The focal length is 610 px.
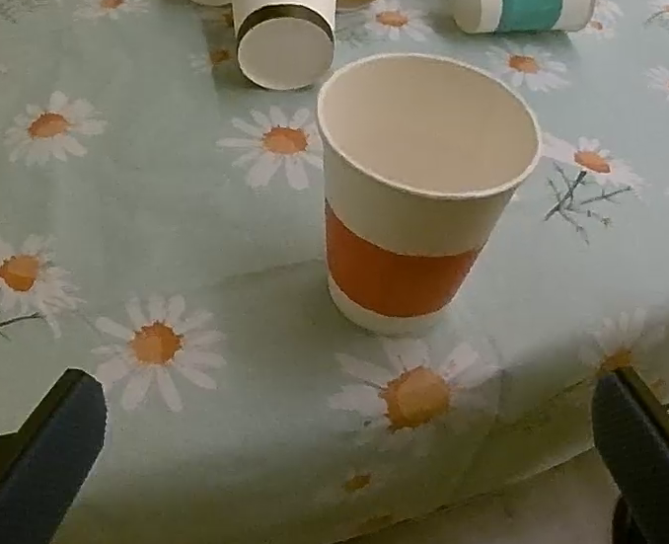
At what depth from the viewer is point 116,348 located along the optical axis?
0.743 feet

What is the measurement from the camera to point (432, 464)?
0.258m

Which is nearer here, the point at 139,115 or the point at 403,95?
the point at 403,95

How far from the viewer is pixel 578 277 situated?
0.874 ft

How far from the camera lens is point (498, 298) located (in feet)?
0.839

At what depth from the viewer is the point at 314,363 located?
0.231 meters

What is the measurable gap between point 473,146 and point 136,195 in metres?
0.158

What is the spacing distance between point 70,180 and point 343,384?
166 mm

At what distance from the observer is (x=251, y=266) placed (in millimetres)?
257

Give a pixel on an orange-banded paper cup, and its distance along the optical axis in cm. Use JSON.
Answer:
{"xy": [413, 195], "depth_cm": 16.7}

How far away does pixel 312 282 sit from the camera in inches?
10.01

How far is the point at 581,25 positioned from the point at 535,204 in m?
0.187

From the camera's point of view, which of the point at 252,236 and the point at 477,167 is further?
the point at 252,236

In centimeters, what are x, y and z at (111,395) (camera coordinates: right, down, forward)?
(-8.3, 4.7, 21.4)

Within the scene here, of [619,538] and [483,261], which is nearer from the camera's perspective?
[483,261]

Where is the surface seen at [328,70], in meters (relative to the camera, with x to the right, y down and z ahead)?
(-0.004, -0.120, 0.351)

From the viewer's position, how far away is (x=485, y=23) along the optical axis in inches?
14.68

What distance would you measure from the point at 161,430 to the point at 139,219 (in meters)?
0.103
